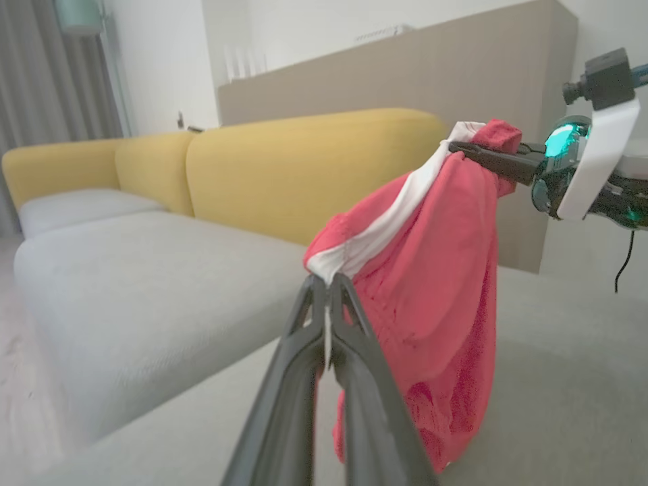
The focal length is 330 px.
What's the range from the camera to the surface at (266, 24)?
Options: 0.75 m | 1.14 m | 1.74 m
1.74 m
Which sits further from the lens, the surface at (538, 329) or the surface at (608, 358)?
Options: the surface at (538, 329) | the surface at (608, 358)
the surface at (538, 329)
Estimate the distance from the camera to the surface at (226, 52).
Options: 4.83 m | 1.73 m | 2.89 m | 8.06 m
1.73 m
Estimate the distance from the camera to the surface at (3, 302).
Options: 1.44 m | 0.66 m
1.44 m
